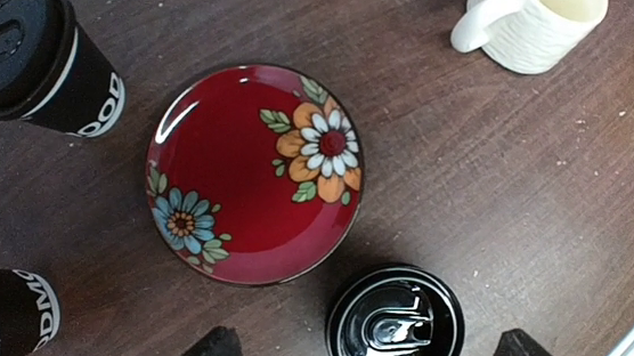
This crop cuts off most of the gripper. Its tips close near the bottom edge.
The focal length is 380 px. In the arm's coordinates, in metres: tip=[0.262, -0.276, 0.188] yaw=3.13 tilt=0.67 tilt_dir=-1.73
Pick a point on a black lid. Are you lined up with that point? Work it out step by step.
Black lid: at (396, 320)
Spot straight below the gripper: (342, 294)
Offset right in the image ≈ 0.036 m
Offset up in the image ≈ -0.020 m
Image right, in the arm's axes = (cos(yaw), sin(yaw)) = (cos(3.13), sin(3.13)) = (-1.000, 0.012)
Image up, in the arm's axes = (-sin(yaw), cos(yaw)) = (-0.012, -1.000)
Move = offset right × image right + offset up × image up = 0.036 × (-1.000, 0.012) + (-0.020) × (-0.012, -1.000) = (-0.036, 0.020) m
Target = tip + move = (0.262, -0.276) + (-0.036, 0.020) = (0.226, -0.256) m
Distance to move = √((-0.036)² + 0.020²) = 0.041 m
Lined up (within 0.02 m)? 0.041 ≥ 0.02, so no
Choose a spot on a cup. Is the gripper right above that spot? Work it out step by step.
Cup: at (51, 79)
Spot straight below the gripper: (342, 294)
Offset right in the image ≈ -0.173 m
Offset up in the image ≈ 0.108 m
Image right, in the arm's axes = (cos(yaw), sin(yaw)) = (cos(3.13), sin(3.13)) = (-1.000, 0.012)
Image up, in the arm's axes = (-sin(yaw), cos(yaw)) = (-0.012, -1.000)
Move = offset right × image right + offset up × image up = -0.173 × (-1.000, 0.012) + 0.108 × (-0.012, -1.000) = (0.172, -0.110) m
Target = tip + move = (0.262, -0.276) + (0.172, -0.110) = (0.434, -0.386) m
Distance to move = √(0.172² + (-0.110)²) = 0.204 m
Lined up (within 0.02 m)? 0.204 ≥ 0.02, so no
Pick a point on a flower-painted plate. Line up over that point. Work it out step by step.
Flower-painted plate: at (257, 168)
Spot straight below the gripper: (342, 294)
Offset right in the image ≈ -0.061 m
Offset up in the image ≈ 0.082 m
Image right, in the arm's axes = (cos(yaw), sin(yaw)) = (cos(3.13), sin(3.13)) = (-1.000, 0.012)
Image up, in the arm's axes = (-sin(yaw), cos(yaw)) = (-0.012, -1.000)
Move = offset right × image right + offset up × image up = -0.061 × (-1.000, 0.012) + 0.082 × (-0.012, -1.000) = (0.060, -0.083) m
Target = tip + move = (0.262, -0.276) + (0.060, -0.083) = (0.322, -0.359) m
Distance to move = √(0.060² + (-0.083)²) = 0.102 m
Lined up to begin with (within 0.02 m)? 0.102 ≥ 0.02, so no
